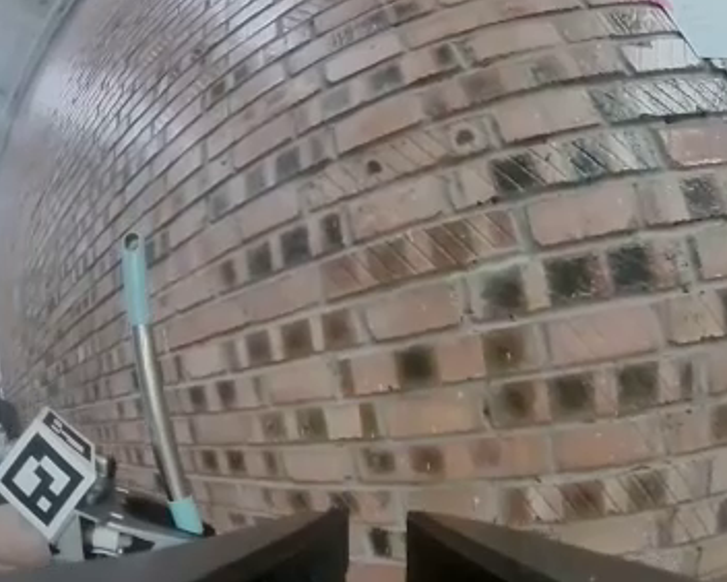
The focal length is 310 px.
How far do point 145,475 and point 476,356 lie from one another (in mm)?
797

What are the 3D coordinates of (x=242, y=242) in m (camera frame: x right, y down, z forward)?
(-0.182, -0.077, 0.468)

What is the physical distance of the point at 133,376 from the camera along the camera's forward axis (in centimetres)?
60.0

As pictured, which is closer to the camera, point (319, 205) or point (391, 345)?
point (391, 345)

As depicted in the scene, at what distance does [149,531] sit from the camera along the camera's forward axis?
17.9cm

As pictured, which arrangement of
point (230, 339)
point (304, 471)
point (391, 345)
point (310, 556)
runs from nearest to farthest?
point (310, 556) → point (391, 345) → point (304, 471) → point (230, 339)

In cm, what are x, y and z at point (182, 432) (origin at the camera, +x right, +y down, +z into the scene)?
(-35.6, 25.8, 51.3)

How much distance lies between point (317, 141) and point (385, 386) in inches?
13.36

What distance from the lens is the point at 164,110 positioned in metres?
0.621

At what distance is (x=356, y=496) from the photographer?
35.4 centimetres

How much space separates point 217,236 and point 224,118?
220 mm

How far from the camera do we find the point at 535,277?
29.7cm

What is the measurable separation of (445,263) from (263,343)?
0.900ft

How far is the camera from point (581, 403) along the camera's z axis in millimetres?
262

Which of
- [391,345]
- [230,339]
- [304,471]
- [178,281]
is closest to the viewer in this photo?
[391,345]

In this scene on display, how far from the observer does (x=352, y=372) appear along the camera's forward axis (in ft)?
1.221

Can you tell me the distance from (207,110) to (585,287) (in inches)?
26.46

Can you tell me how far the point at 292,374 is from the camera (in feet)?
1.348

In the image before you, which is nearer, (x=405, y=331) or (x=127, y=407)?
(x=405, y=331)

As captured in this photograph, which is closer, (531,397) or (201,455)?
(531,397)

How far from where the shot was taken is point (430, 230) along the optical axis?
34.9 cm

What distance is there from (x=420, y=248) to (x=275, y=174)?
0.246m

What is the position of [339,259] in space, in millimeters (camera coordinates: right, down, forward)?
(-29, -40, 393)
